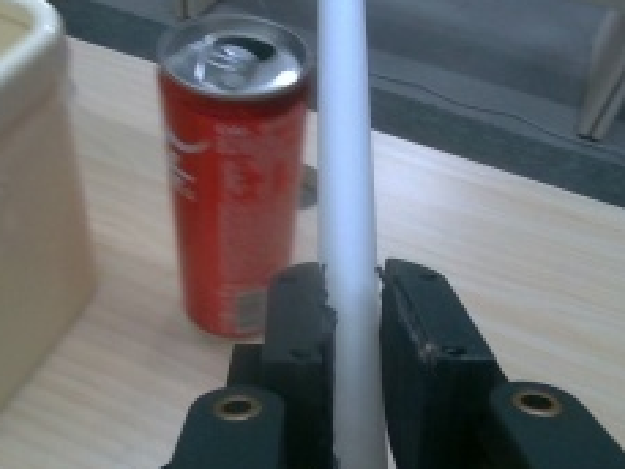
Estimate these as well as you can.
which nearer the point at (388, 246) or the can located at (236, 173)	The can located at (236, 173)
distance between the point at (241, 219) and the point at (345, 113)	12 centimetres
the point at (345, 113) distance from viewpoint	13 centimetres
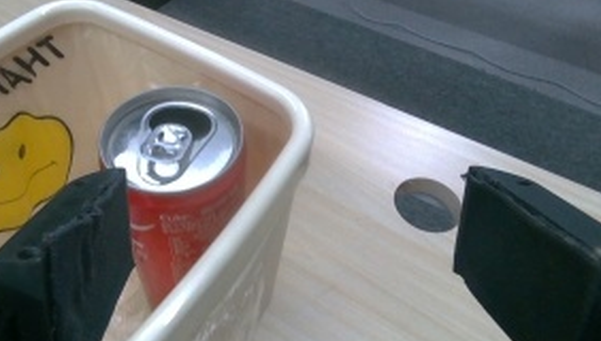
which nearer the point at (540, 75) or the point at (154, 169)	The point at (154, 169)
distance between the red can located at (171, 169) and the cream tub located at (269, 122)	6 centimetres
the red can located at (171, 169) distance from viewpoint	16 centimetres
